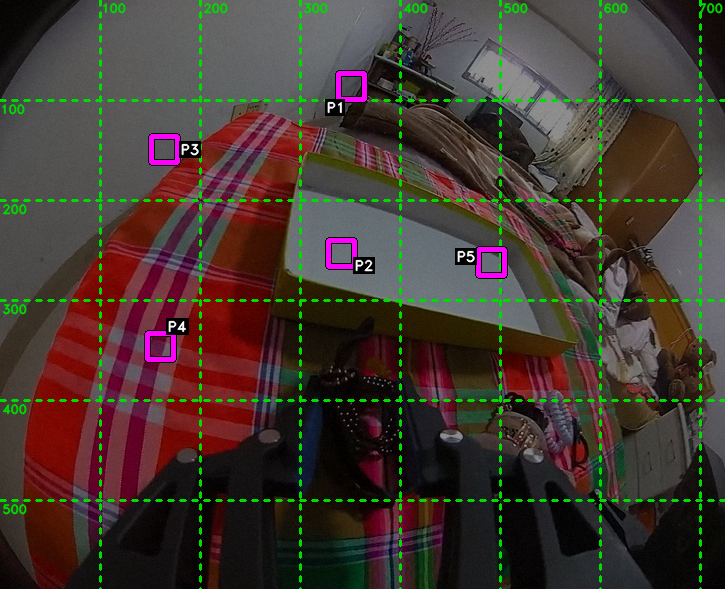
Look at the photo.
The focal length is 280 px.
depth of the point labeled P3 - 59 cm
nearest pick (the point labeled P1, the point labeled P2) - the point labeled P2
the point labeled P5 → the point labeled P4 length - 31 cm
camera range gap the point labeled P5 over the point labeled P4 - 18 cm
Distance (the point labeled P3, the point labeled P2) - 85 cm
